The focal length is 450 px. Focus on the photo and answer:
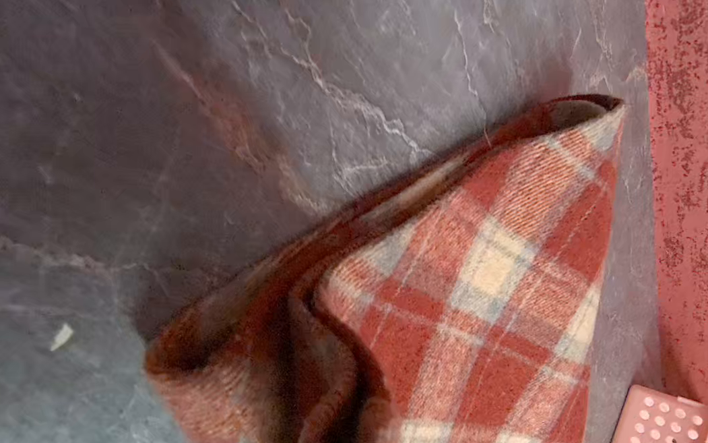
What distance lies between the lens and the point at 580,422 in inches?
11.76

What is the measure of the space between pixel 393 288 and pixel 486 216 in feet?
0.190

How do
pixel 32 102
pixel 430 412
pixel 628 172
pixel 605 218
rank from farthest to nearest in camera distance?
pixel 628 172 → pixel 605 218 → pixel 430 412 → pixel 32 102

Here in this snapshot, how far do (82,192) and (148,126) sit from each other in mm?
21

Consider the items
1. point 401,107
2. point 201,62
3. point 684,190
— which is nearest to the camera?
point 201,62

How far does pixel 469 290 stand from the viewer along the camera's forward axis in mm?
200

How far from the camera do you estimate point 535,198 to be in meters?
0.215

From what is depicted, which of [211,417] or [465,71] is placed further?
[465,71]

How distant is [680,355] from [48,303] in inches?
30.74

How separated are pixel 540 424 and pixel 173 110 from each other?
0.257 metres

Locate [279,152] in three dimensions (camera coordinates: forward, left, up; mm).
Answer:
(140, 22, 19)

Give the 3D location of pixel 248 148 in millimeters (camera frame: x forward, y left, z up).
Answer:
(132, 30, 19)

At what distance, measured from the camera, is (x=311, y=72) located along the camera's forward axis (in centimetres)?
14.4

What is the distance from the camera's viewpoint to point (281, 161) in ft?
0.460

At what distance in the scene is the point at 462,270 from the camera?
0.636 ft

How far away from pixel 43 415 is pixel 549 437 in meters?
0.273

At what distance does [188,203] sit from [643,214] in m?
0.441

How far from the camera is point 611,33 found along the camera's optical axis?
30.4 cm

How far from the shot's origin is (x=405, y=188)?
0.180 metres

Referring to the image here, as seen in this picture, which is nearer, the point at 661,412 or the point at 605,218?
the point at 605,218

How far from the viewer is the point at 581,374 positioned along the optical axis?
0.279 metres

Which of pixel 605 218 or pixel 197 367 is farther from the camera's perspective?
pixel 605 218

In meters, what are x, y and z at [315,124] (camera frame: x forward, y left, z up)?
(0.147, 0.012, 0.028)
